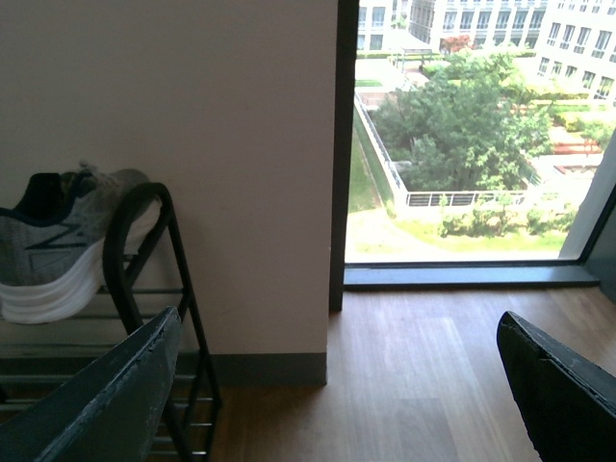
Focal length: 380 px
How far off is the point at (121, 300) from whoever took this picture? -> 14.4 inches.
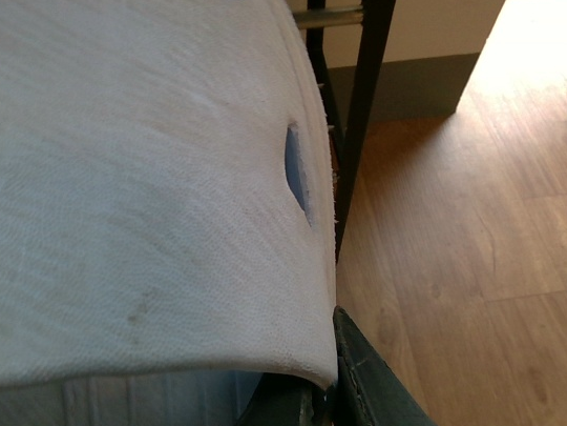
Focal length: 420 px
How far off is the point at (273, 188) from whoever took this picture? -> 2.8 inches.
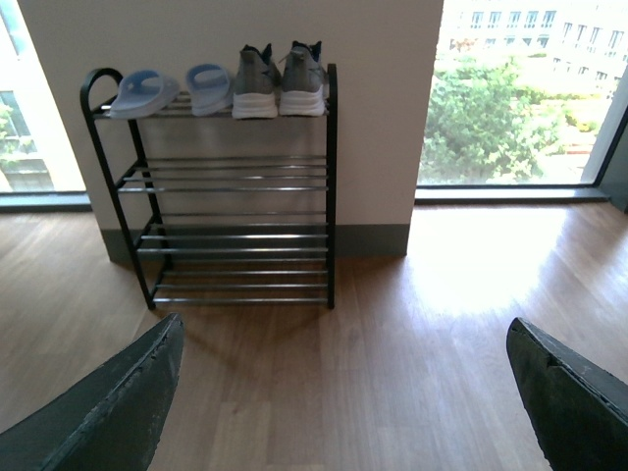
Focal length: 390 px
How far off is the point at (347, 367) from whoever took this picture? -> 34.8 inches.
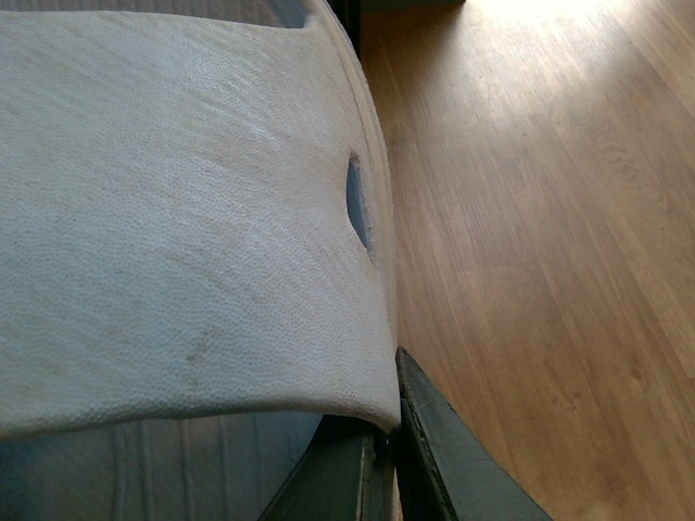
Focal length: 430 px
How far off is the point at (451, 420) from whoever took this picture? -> 2.8 inches.
